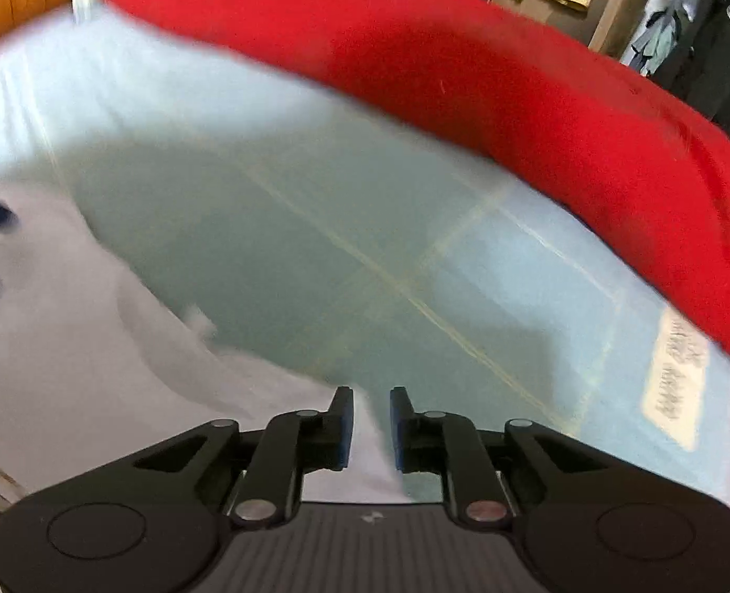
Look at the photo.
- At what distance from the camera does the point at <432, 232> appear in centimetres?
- The depth is 29.6 cm.
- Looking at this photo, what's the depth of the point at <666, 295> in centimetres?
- Approximately 30.4 cm.
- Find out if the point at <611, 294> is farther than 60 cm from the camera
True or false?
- false
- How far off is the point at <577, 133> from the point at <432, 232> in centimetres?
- ~17.3 cm
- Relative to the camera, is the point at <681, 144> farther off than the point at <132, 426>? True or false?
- true
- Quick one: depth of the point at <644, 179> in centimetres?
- 27.9 cm from the camera.
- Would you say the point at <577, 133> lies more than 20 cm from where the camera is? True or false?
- true
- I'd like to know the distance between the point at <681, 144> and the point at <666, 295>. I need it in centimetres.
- Roughly 16.7 cm in a straight line.
